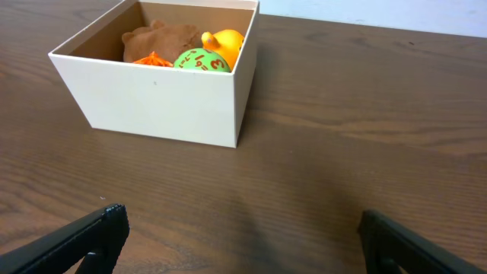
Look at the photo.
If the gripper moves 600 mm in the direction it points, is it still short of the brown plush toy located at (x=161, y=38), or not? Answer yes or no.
No.
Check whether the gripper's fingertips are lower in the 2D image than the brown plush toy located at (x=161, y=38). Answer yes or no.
Yes.
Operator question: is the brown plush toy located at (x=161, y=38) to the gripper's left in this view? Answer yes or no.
Yes.
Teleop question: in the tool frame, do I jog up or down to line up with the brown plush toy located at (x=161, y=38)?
Up.
